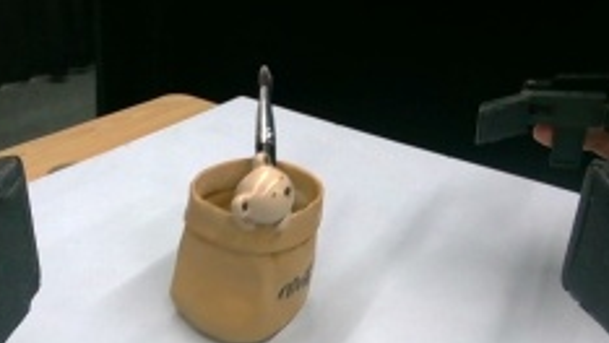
Question: Any idea how far the surface at (152, 214) is from the surface at (454, 237)? Measure in m.
Answer: approximately 0.234 m

Question: Compare the depth of the surface at (485, 180) and the surface at (76, 102). Which is farther?
Answer: the surface at (76, 102)

Question: Please tell me whether the surface at (66, 159) or the surface at (24, 102) is farther from the camera.
Answer: the surface at (24, 102)

Question: I'm wondering how far the surface at (24, 102) is from the surface at (66, 159). Measure in m.
Answer: approximately 2.106 m

Question: In terms of distance to the camera, which is greater: the surface at (204, 53) or the surface at (454, 237)?
Answer: the surface at (204, 53)

Question: Taking depth into account, what's the distance between the surface at (76, 102) and the surface at (485, 180)? Measure in m.
Answer: approximately 2.217 m

Question: How far is the surface at (152, 214) from where the picture was taken? Measure in m.
Answer: approximately 0.417 m

